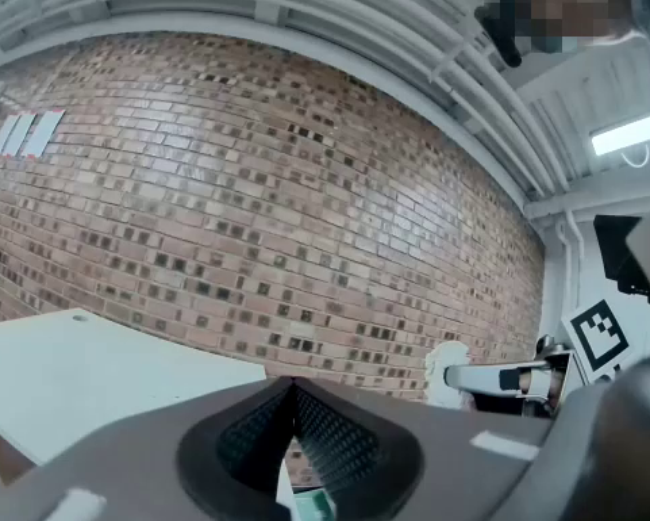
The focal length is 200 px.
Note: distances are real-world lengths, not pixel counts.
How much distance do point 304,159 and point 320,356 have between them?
864 millimetres

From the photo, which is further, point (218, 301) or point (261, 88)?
point (261, 88)

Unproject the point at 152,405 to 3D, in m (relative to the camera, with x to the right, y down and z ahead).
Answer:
(-0.347, 0.300, 0.265)

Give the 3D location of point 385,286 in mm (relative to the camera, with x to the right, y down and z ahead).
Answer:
(287, 118, 950)

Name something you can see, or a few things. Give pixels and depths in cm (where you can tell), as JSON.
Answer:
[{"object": "table", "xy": [61, 378]}, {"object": "tissue", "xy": [447, 370], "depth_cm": 19.4}]

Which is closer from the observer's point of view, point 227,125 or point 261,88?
point 227,125

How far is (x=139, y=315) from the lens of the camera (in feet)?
1.811

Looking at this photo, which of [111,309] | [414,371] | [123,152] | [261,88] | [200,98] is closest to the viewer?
[111,309]

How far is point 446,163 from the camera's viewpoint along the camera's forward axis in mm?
1264

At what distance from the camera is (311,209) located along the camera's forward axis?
2.789 feet

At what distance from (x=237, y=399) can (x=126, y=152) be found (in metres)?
1.079

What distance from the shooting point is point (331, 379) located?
2.649 ft

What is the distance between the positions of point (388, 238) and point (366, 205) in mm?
191

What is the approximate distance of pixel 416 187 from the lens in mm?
1109

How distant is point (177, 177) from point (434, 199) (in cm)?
132.4

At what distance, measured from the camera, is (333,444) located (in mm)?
67

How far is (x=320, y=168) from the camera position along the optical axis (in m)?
0.890

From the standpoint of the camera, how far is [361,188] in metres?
0.958
